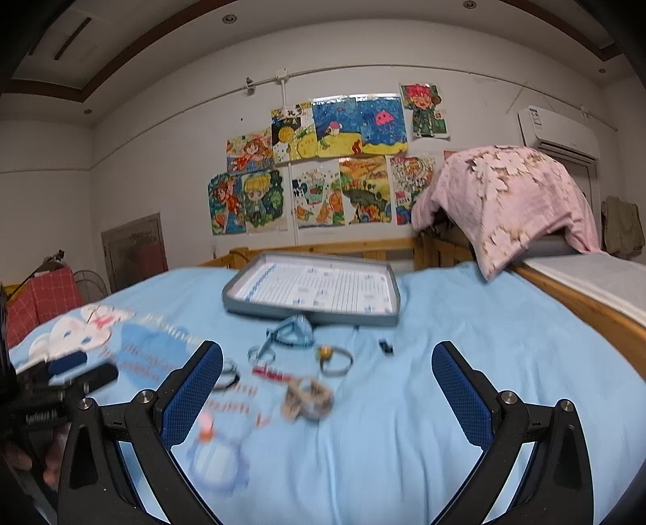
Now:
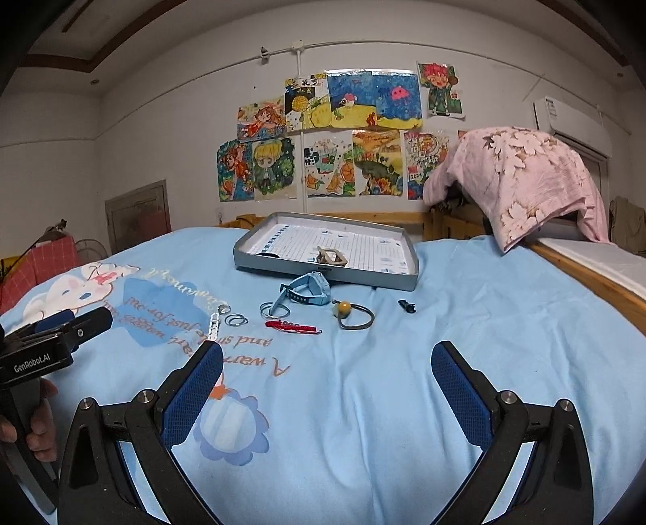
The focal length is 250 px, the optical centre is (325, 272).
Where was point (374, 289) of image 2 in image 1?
[356, 329]
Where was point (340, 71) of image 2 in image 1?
[324, 99]
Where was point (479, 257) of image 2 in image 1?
[462, 287]
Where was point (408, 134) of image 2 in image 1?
[394, 159]
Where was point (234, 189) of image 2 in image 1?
[226, 222]
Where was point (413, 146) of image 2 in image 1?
[400, 171]
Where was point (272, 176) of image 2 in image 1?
[262, 209]
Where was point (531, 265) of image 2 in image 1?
[515, 292]
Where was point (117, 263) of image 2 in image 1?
[115, 305]
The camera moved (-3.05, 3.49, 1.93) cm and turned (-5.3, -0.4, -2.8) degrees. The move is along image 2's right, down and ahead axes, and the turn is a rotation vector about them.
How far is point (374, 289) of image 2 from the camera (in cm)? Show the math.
Match in image 1: (356, 329)
Lens distortion: small
Corrected for the turn = (356, 329) rotated by (5.3, 0.4, 2.8) degrees = (355, 307)
Parallax in x = 355 - 374 = -19 px
Pixels from centre = 355 - 325 = 30 px
Depth = (focal length * move right - pixels from centre * move ahead) / parallax = (250 * (-3.05) - 30 * 1.93) / (-19) = (-762.5 - 57.9) / (-19) = -820.4 / (-19) = 43.2 cm
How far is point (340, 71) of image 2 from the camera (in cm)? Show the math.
Match in image 1: (324, 99)
Lens distortion: too large to triangulate
Depth: about 105.6 cm
